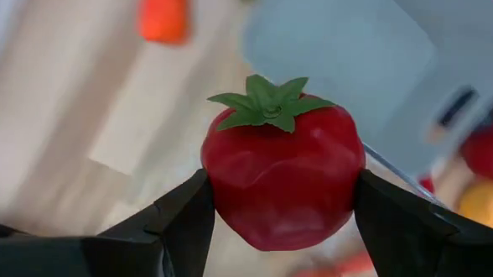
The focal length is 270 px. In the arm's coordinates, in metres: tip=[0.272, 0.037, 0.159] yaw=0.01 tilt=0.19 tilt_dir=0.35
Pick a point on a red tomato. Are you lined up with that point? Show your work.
Red tomato: pixel (281, 180)
Spot straight below the gripper: (284, 184)
Gap right in the image ≈ -0.007 m
Gap up in the image ≈ 0.011 m
Image right, in the arm's axes = (cos(yaw), sin(yaw)) = (cos(0.01), sin(0.01)) = (1.000, 0.010)
Image up, in the arm's axes = (-sin(yaw), cos(yaw)) = (-0.010, 1.000)
Move = gap right × image right + gap up × image up = -0.007 × (1.000, 0.010) + 0.011 × (-0.010, 1.000) = (-0.007, 0.011) m
Target = tip + move = (0.272, 0.037) + (-0.007, 0.011) = (0.265, 0.048) m
Distance to move = √((-0.007)² + 0.011²) = 0.013 m
Lined up (within 0.02 m)? 0.013 < 0.02, so yes
